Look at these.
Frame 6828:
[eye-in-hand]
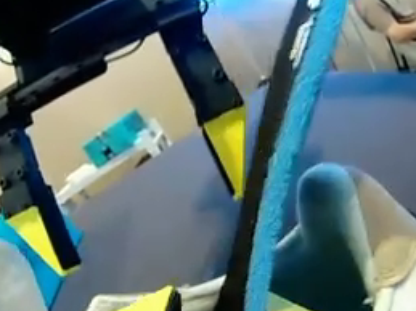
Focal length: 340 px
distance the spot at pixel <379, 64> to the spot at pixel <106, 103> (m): 1.9
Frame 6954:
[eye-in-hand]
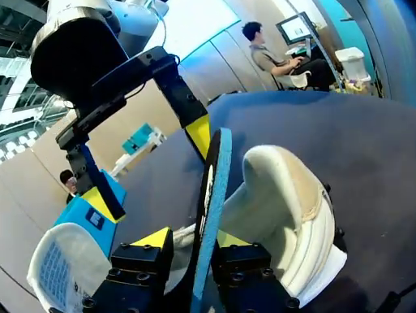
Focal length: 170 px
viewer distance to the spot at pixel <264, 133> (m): 0.4
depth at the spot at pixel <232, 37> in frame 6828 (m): 2.1
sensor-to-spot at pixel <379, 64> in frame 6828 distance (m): 2.0
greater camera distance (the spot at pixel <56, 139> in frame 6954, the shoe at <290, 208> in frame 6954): spot at pixel <56, 139> in frame 6954
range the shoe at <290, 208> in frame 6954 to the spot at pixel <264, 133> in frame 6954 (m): 0.3
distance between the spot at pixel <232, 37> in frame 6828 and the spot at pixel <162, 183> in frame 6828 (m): 1.7
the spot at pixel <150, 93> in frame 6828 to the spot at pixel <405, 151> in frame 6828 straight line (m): 2.2
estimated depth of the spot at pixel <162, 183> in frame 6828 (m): 0.7
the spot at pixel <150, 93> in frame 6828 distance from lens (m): 2.3
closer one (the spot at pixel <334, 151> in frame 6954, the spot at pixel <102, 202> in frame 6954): spot at pixel <102, 202> in frame 6954
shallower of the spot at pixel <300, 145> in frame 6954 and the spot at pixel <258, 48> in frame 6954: spot at pixel <300, 145> in frame 6954
